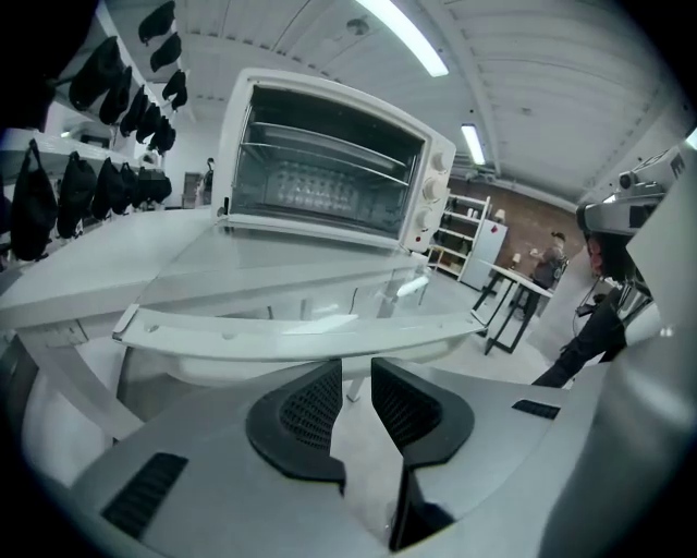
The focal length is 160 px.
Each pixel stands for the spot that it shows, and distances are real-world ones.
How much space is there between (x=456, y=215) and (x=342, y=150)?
4.159 m

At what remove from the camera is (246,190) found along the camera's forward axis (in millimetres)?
233

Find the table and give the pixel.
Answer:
[65, 289]

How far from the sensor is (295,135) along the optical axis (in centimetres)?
21.6

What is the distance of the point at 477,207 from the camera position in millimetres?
3108

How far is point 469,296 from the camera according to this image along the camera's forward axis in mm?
2733

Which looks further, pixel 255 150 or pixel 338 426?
pixel 338 426

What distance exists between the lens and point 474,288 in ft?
10.631

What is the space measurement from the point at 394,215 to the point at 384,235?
0.052 metres

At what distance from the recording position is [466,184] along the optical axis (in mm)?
3349

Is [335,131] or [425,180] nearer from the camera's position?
[335,131]

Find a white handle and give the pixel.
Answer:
(293, 334)

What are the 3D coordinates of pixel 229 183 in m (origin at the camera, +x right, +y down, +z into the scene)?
(-0.184, -0.141, 0.193)

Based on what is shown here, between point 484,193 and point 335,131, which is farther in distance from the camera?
point 484,193

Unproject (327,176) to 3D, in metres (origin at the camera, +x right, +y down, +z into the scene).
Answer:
(-0.046, -0.187, 0.272)

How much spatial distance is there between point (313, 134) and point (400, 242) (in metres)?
0.262

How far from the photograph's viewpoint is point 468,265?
3.282 m

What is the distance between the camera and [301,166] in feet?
0.831

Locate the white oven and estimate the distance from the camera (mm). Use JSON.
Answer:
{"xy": [326, 164], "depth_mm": 259}

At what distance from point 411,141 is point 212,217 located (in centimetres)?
37.6
